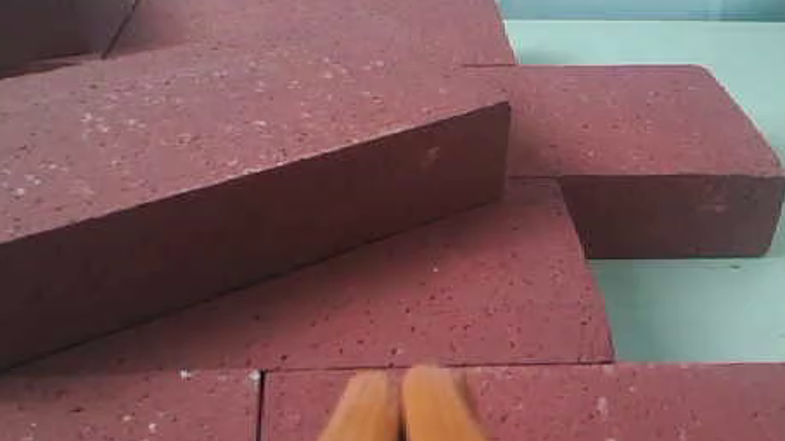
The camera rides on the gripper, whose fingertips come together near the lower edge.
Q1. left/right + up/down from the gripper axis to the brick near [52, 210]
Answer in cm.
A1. 11.4 to the left and 2.7 down

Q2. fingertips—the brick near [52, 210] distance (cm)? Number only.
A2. 20.0

